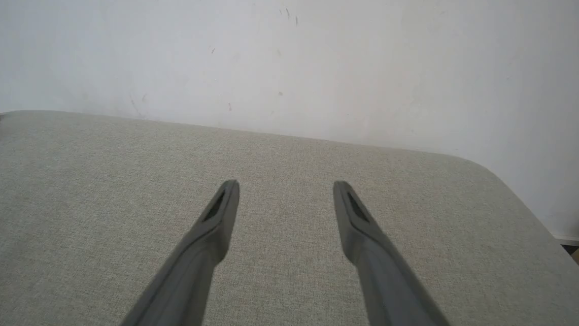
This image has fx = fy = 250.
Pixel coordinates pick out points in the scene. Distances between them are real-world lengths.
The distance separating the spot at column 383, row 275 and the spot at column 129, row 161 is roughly 394 millimetres.
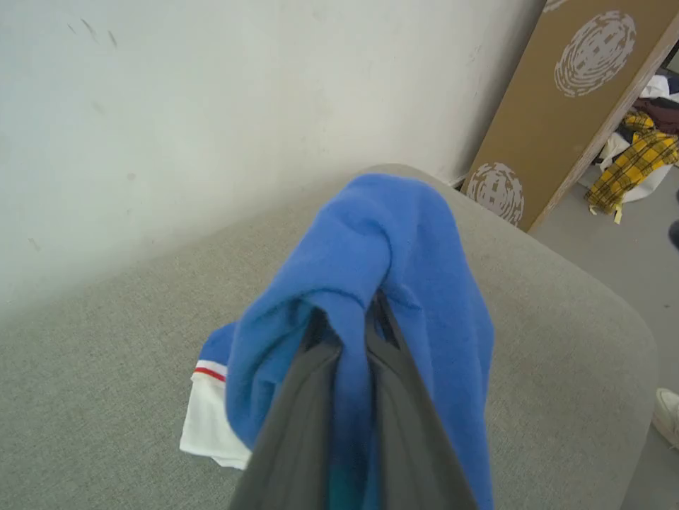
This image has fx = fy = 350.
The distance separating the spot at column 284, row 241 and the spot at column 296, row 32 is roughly 274 millimetres.
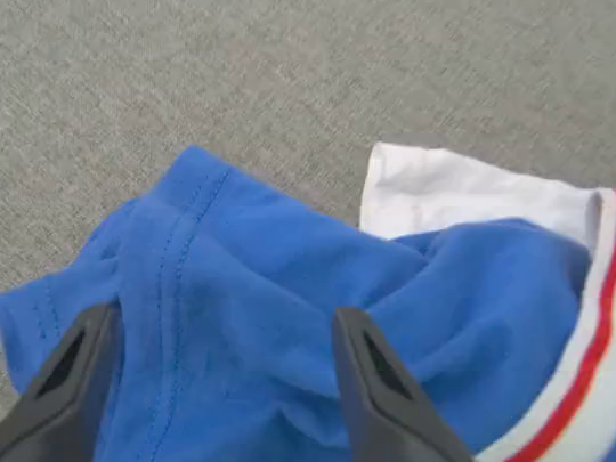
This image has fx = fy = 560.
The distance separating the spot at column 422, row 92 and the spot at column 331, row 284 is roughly 114 millimetres.
